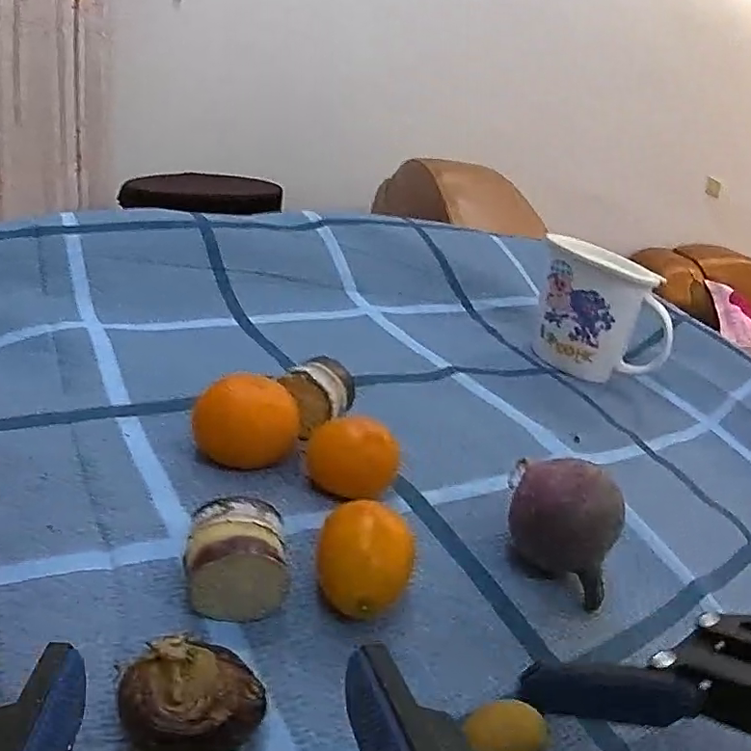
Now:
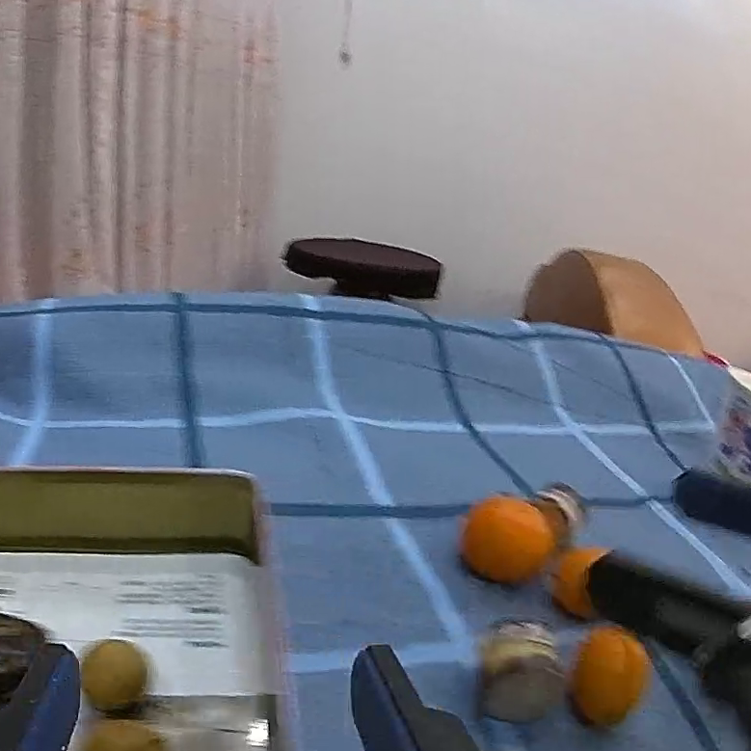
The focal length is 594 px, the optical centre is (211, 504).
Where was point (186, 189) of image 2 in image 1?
[14, 141]
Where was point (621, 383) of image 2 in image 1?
[429, 263]
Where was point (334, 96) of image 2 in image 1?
[166, 34]
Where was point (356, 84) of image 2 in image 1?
[188, 20]
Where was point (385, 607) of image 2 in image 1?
[99, 509]
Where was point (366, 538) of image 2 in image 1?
[93, 440]
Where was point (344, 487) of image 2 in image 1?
[83, 393]
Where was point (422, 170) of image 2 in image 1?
[259, 98]
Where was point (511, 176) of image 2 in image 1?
[351, 97]
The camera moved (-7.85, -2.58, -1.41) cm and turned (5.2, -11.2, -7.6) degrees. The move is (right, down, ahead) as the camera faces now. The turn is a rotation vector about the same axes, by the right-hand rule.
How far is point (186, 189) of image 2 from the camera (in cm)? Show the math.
Match in image 1: (14, 141)
Lens distortion: too large to triangulate
Depth ≈ 187.2 cm
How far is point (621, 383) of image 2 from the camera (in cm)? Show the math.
Match in image 1: (429, 263)
Lens distortion: too large to triangulate
Depth ≈ 45.1 cm
